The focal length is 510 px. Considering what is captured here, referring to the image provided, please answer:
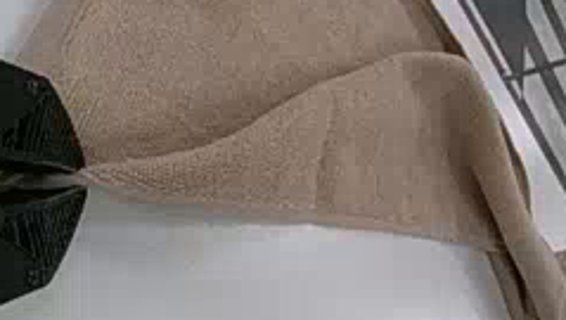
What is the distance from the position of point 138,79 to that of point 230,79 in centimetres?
6.0

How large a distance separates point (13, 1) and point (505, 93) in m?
0.573

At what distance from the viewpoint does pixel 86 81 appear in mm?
215

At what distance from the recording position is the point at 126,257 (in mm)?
215

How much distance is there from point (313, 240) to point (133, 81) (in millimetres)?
144

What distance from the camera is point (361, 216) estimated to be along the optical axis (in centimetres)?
35.0

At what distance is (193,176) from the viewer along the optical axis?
0.238 m

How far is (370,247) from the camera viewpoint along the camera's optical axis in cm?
35.7

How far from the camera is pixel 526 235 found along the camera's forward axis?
485 millimetres

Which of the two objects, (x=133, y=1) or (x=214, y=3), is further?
(x=214, y=3)

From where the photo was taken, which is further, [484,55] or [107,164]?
[484,55]

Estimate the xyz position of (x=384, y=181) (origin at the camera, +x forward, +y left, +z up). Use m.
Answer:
(0.377, -0.073, -0.016)

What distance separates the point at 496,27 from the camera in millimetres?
3430

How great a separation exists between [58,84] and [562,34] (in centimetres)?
534.5

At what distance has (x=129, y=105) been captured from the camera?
0.753 feet

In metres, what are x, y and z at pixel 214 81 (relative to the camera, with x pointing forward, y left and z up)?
(0.272, 0.037, 0.041)

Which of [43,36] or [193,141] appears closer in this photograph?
[43,36]
